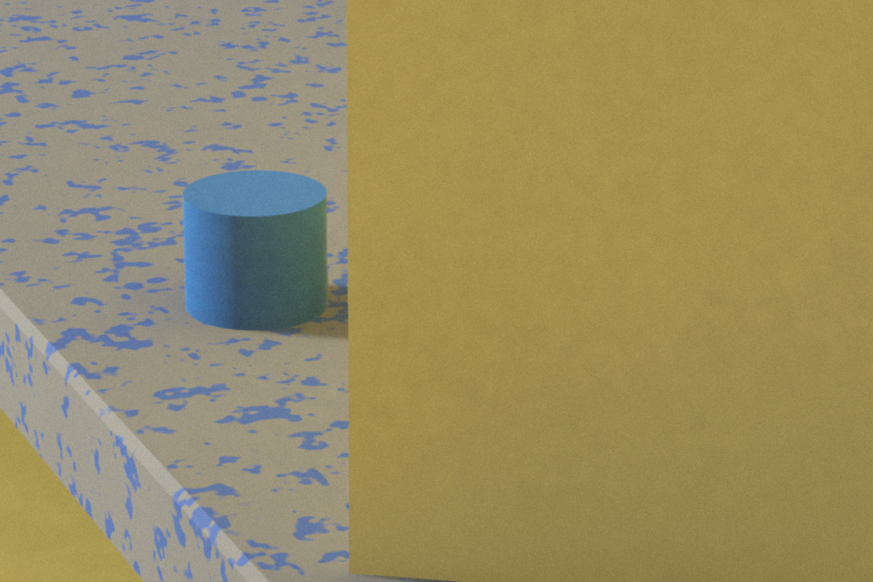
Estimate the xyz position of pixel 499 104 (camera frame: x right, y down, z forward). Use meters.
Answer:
(0.011, -0.031, 0.479)

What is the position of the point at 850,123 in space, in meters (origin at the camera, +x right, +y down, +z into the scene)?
(0.068, -0.027, 0.471)

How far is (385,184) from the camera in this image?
0.488 meters

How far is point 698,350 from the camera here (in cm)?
48.9

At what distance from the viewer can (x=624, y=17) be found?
47.1cm

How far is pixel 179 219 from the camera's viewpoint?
2.273ft

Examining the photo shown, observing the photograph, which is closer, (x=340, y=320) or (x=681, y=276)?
(x=681, y=276)

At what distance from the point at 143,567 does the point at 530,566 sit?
99 mm

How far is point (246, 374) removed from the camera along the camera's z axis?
60.2 centimetres

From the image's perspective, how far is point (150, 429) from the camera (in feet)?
1.883

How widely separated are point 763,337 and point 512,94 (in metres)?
0.059

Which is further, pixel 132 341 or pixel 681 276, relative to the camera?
pixel 132 341

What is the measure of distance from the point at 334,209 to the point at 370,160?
21.4cm

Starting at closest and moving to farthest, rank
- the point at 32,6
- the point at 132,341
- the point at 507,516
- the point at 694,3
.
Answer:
1. the point at 694,3
2. the point at 507,516
3. the point at 132,341
4. the point at 32,6

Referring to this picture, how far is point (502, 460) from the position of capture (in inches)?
19.77

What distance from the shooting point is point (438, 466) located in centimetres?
50.4

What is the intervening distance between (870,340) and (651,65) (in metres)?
0.060
